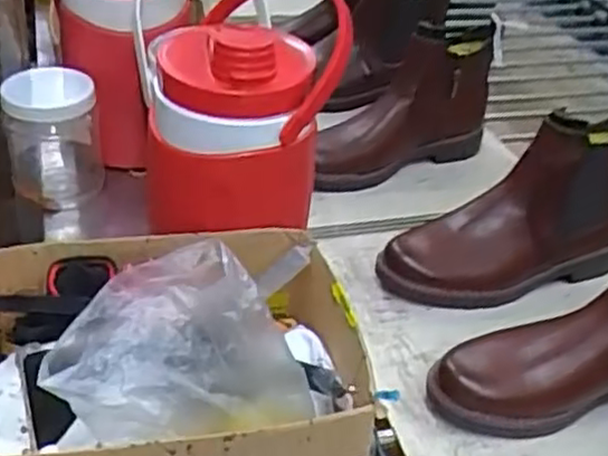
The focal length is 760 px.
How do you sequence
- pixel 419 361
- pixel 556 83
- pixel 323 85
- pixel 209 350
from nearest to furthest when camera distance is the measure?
pixel 209 350 < pixel 323 85 < pixel 419 361 < pixel 556 83

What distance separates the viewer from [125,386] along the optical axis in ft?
1.46

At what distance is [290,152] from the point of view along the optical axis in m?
0.59

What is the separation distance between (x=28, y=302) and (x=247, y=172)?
0.19 meters

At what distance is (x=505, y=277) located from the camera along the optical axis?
771 mm

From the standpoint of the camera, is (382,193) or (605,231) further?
(382,193)

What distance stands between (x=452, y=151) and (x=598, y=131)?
22.0cm

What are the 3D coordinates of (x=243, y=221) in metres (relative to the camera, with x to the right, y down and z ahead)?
(-0.051, -0.005, 0.635)

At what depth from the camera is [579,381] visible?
635mm

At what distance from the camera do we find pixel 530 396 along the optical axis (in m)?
0.63

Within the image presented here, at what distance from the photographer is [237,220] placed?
0.63m

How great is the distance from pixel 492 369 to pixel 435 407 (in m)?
0.06

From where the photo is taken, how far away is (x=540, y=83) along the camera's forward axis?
3.896 ft

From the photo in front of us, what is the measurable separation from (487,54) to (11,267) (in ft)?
2.06

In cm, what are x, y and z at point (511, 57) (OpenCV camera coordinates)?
(31.9, -26.3, 120.6)

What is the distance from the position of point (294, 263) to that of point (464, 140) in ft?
1.42

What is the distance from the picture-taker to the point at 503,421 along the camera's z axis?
636 millimetres

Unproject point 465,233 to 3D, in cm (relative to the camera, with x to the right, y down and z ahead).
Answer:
(16.1, 0.5, 77.4)

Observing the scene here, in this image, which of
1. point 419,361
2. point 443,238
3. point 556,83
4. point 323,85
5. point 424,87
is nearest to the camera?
point 323,85

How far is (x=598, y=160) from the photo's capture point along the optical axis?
0.76 metres

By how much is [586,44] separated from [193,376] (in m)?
1.08

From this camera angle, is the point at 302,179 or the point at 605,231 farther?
the point at 605,231

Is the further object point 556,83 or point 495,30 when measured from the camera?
point 556,83
